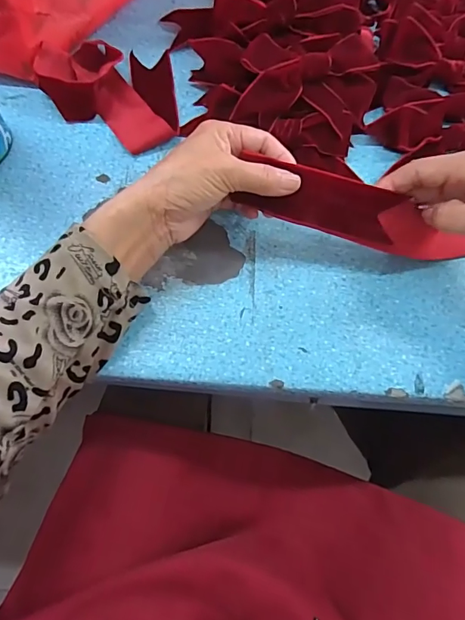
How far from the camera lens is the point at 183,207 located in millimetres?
278

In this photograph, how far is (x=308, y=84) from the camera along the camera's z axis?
36.4 centimetres

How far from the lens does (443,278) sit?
1.185 feet

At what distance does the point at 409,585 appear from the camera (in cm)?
43.0

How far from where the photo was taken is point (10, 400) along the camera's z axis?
0.264 metres

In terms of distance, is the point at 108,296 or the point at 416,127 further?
the point at 416,127

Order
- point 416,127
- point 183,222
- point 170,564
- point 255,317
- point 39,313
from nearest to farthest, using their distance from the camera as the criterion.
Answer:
point 39,313, point 183,222, point 255,317, point 416,127, point 170,564

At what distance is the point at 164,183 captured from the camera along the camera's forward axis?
270 mm

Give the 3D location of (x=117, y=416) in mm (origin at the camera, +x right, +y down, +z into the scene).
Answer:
(-113, 101, 444)

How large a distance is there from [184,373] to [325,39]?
314 millimetres

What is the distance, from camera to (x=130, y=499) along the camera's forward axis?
412mm

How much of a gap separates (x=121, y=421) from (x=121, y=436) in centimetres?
1.5

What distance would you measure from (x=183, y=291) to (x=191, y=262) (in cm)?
2.4

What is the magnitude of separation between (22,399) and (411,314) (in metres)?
0.278

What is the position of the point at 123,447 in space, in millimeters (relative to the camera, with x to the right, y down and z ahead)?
(-101, 124, 424)

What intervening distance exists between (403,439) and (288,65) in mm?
379

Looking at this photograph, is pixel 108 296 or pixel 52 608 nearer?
pixel 108 296

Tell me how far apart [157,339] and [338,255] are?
157mm

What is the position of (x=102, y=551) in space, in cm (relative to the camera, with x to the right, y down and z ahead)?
(-11.0, 19.8, 39.5)

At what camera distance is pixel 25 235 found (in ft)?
1.110

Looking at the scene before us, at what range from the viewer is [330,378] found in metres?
0.332

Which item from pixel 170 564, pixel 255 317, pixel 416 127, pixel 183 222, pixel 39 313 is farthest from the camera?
pixel 170 564
